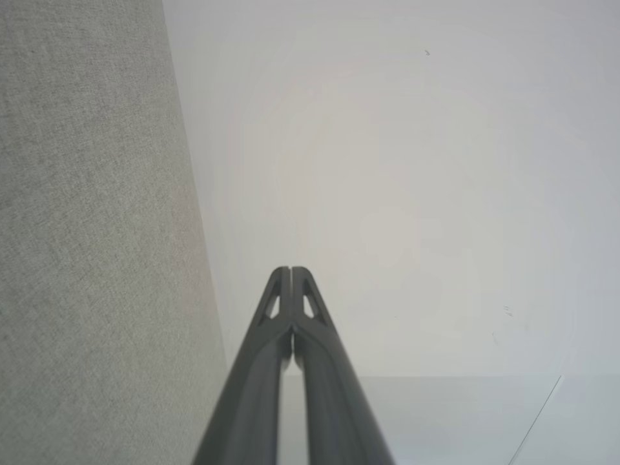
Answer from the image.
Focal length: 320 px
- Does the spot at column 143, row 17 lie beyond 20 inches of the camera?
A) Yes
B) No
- B
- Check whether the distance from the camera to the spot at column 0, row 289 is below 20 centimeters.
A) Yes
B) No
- A
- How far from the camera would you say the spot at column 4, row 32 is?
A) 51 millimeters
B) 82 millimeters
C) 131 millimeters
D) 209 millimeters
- C
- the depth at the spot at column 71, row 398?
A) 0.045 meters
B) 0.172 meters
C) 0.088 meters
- B
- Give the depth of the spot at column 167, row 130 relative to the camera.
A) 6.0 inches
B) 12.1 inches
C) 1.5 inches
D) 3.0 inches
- B
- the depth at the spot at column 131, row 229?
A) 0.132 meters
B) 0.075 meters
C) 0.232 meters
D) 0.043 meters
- C
